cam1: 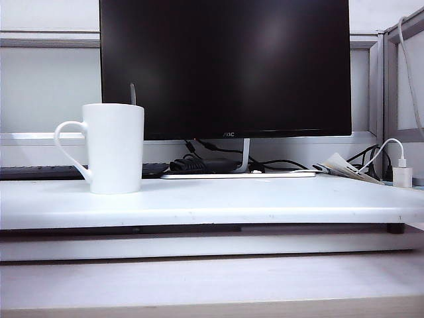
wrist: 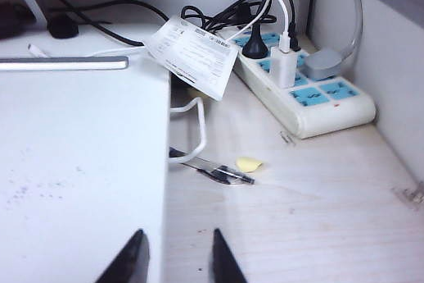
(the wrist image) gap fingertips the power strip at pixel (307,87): 14 inches
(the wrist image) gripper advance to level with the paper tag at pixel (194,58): 13 inches
